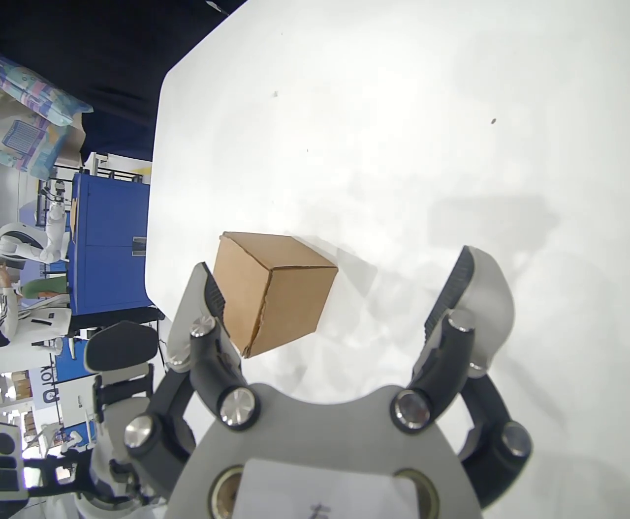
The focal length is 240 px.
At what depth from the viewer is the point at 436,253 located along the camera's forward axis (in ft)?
0.575

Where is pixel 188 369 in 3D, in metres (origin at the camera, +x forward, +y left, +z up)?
(0.073, 0.046, -0.041)

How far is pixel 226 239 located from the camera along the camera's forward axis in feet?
0.662

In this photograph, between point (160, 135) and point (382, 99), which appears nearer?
point (382, 99)

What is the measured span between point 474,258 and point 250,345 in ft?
0.540

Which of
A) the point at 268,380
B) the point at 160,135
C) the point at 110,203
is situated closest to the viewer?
the point at 268,380

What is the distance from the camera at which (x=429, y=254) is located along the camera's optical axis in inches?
7.02

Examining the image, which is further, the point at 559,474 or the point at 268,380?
the point at 268,380

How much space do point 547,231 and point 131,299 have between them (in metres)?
1.485

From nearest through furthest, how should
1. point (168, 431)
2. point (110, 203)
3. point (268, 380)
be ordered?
point (168, 431), point (268, 380), point (110, 203)

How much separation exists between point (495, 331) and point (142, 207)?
1427mm

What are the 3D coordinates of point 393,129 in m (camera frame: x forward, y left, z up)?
(0.198, -0.055, 0.097)

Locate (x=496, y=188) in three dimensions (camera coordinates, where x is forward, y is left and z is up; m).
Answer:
(0.154, -0.109, 0.036)

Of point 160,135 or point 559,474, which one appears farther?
point 160,135

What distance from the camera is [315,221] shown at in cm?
24.8

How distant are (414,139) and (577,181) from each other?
104mm

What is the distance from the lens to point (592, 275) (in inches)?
4.91

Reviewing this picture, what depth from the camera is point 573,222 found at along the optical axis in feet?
0.429

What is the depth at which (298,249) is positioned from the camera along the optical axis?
226 millimetres

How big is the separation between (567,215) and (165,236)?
0.644 m

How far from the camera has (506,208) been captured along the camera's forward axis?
151 millimetres

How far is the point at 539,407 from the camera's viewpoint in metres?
0.135

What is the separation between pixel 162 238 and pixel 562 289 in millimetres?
668
